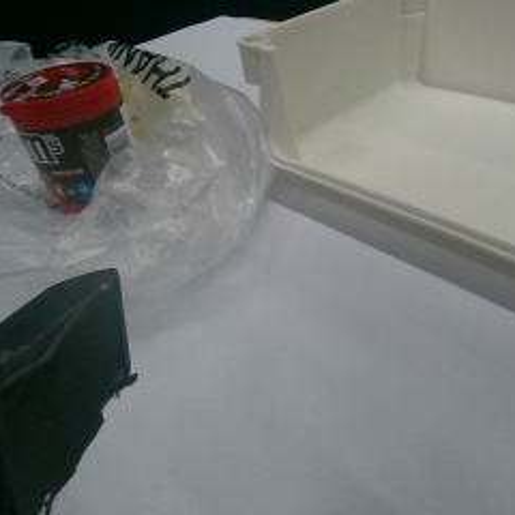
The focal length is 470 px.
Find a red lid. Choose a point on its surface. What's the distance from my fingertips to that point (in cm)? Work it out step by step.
Where the fingertips would meet: pixel (349, 284), depth ~ 11.2 cm
Red lid: pixel (65, 93), depth ~ 25.3 cm
Ahead = object depth - fingertip depth = 25.3 - 11.2 = 14.1 cm
Right of the fingertips ~ -14.4 cm
Down from the fingertips ~ -9.6 cm
Total distance = sqrt(ahead**2 + right**2 + down**2) = sqrt(14.1**2 + (-14.4)**2 + (-9.6)**2) = 22.3 cm
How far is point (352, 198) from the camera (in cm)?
24.3
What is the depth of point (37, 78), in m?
0.271
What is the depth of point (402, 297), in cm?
22.1
